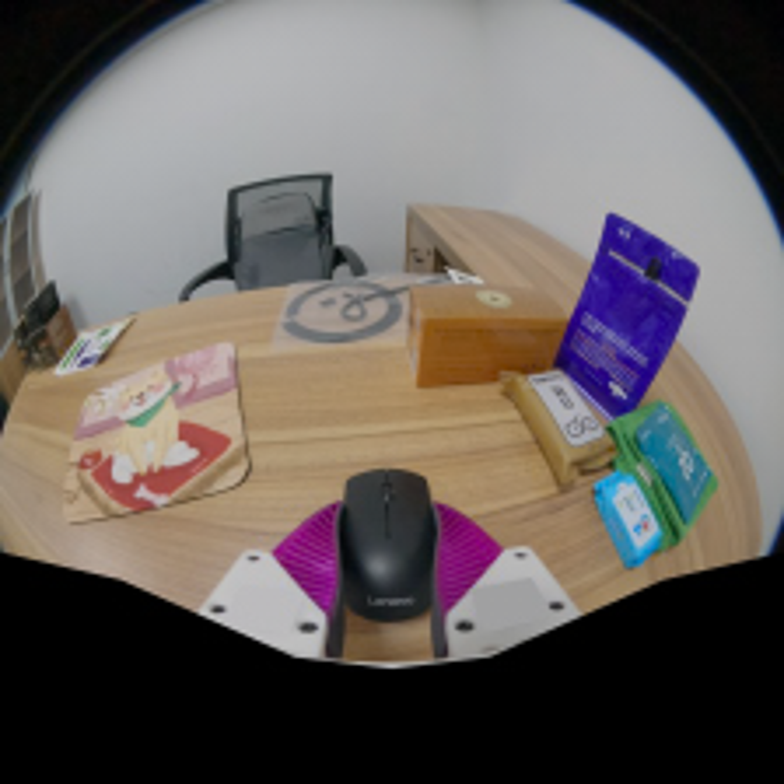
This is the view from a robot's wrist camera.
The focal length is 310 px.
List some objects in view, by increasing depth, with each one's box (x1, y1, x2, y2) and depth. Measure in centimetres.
blue tissue packet: [595, 472, 662, 567], 19.5 cm
brown clay package: [500, 371, 616, 490], 21.1 cm
purple pouch bag: [556, 214, 700, 420], 23.6 cm
wooden box: [406, 284, 567, 388], 25.8 cm
black office chair: [178, 175, 368, 301], 86.6 cm

